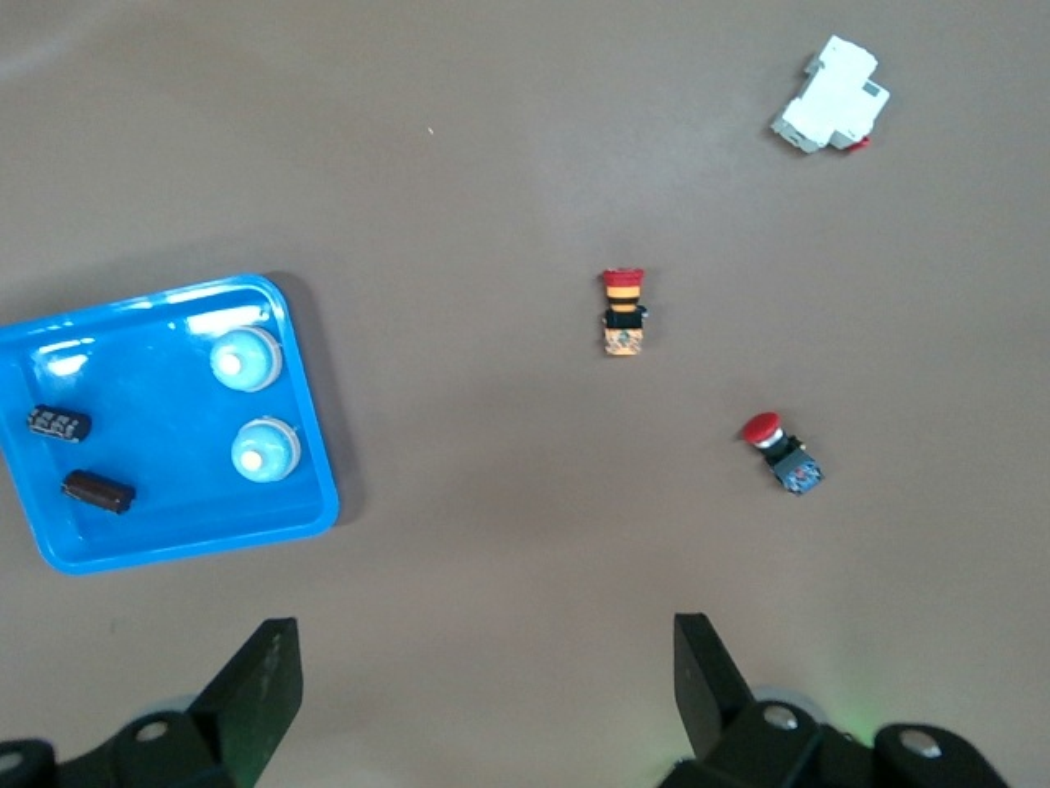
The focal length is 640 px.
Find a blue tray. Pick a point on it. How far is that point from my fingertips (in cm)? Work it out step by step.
Where the fingertips would meet: pixel (487, 627), depth ≈ 16.4 cm
Blue tray: pixel (125, 361), depth ≈ 63.9 cm
Forward = object depth - fingertip depth = 63.9 - 16.4 = 47.5 cm
Right of the fingertips ≈ -39.9 cm
Down from the fingertips ≈ -9.5 cm
Straight-line distance = sqrt(forward^2 + right^2 + down^2) = sqrt(47.5^2 + (-39.9)^2 + (-9.5)^2) = 62.8 cm
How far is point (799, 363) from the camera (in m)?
0.597
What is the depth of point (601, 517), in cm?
64.1
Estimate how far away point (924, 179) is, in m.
0.557
